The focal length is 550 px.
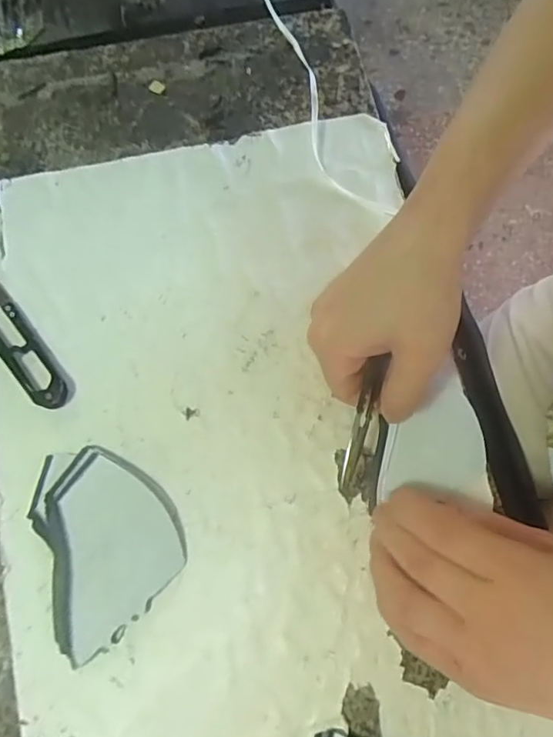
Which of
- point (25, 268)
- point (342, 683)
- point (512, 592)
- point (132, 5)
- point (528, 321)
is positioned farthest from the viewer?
point (528, 321)

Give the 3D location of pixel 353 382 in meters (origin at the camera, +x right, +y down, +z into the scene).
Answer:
(0.041, 0.007, 0.285)

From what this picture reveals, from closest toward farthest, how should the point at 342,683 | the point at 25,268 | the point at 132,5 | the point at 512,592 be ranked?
the point at 512,592 → the point at 342,683 → the point at 25,268 → the point at 132,5

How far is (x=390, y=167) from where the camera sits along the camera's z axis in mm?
350

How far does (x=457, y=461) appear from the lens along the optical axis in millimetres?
303

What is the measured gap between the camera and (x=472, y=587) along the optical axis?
0.779 feet

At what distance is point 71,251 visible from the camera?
346 mm

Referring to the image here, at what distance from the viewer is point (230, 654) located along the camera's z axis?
0.951ft

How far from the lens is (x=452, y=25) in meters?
1.322

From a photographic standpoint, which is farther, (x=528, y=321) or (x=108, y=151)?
(x=528, y=321)

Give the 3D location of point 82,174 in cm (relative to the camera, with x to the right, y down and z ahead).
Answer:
(-12.0, -12.3, 35.8)

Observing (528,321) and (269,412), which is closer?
(269,412)

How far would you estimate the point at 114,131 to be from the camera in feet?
1.208

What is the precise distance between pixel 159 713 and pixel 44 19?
1.449 ft

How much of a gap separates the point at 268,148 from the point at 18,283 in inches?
6.81

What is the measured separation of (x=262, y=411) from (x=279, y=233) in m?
0.112

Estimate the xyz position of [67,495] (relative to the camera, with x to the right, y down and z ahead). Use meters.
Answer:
(-0.106, 0.064, 0.304)

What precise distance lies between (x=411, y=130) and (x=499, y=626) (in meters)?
1.205

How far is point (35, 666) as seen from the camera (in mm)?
296

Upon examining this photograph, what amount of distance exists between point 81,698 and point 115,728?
0.072 ft

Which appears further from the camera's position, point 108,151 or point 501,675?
point 108,151

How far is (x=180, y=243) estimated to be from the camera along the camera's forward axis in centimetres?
34.2

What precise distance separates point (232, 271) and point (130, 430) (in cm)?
10.8
